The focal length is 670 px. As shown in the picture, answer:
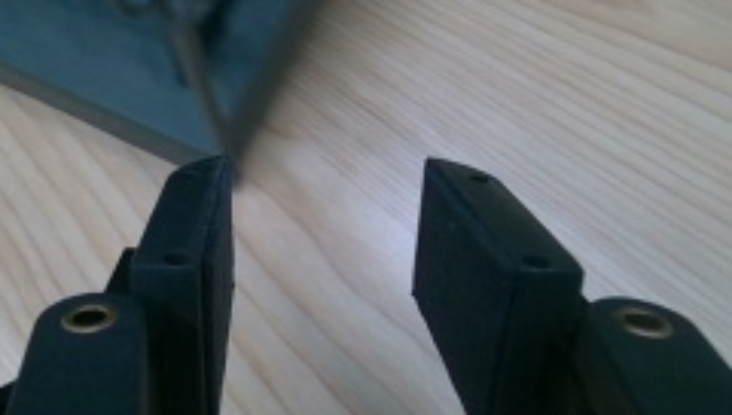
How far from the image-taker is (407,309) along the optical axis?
0.485 ft

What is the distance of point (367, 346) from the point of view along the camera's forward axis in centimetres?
14.4

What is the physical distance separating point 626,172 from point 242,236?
0.091 meters

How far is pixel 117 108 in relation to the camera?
0.524 feet

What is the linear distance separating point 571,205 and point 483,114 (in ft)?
0.106

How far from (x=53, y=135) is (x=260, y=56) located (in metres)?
0.068

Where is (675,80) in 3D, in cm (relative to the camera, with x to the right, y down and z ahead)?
(7.6, -3.2, 17.6)

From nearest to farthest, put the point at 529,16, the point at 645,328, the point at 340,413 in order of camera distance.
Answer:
the point at 645,328, the point at 340,413, the point at 529,16

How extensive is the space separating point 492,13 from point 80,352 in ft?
0.522

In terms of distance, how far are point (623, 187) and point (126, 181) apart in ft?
0.398

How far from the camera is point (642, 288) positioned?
0.487ft

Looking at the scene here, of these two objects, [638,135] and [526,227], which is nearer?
[526,227]

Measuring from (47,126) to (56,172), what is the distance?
0.018 meters

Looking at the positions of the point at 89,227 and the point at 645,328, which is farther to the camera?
the point at 89,227

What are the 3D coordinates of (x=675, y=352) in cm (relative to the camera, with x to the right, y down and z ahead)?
(3.0, 1.4, 7.1)

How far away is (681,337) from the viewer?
0.239ft

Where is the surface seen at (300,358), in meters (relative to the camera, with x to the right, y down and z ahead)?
(-0.014, 0.032, 0.143)

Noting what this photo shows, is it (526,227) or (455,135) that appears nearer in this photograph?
(526,227)

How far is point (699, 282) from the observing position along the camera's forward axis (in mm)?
148

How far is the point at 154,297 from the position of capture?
0.072m

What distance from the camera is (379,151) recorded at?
0.169m

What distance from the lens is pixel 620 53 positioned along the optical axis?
181 millimetres

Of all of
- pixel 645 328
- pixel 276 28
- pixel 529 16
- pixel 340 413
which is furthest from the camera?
pixel 529 16
